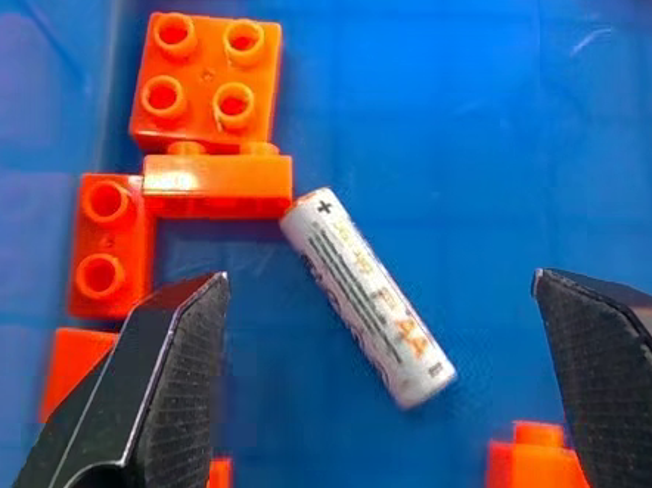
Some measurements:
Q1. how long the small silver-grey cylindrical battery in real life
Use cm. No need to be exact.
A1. roughly 5 centimeters

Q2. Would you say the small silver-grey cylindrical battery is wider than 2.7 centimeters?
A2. no

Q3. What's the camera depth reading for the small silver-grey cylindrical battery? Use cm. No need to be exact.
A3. roughly 12 centimeters

